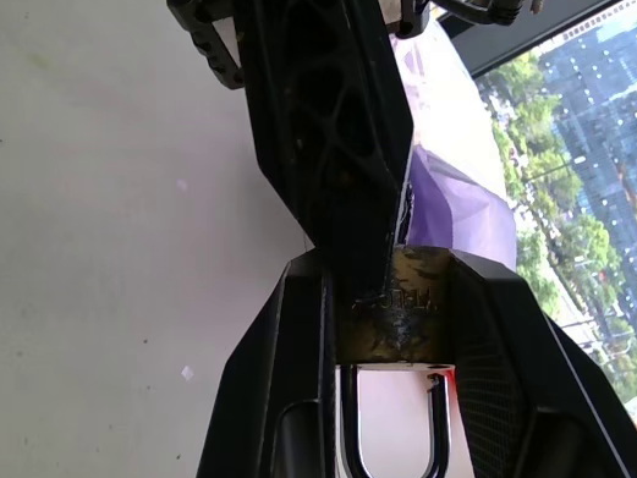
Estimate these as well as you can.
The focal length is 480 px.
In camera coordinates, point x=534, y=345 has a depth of 6.6 cm.
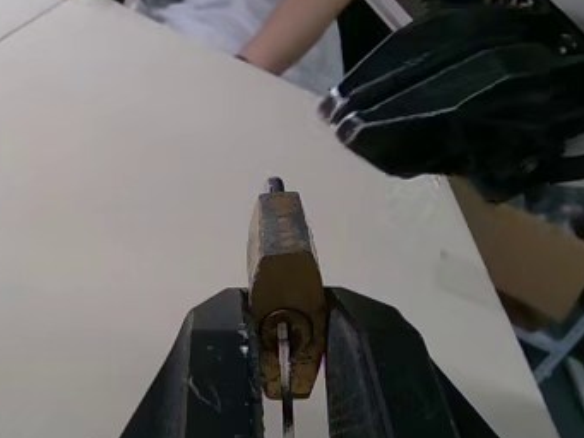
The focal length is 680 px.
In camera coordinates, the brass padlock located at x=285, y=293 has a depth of 9.5 cm.
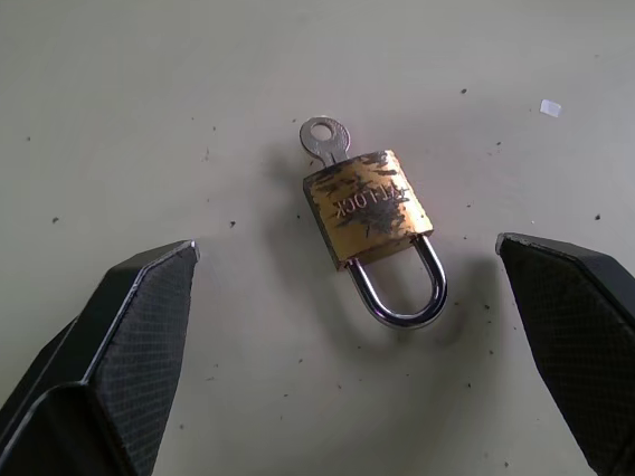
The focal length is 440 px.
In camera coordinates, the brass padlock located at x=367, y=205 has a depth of 9.8 cm.
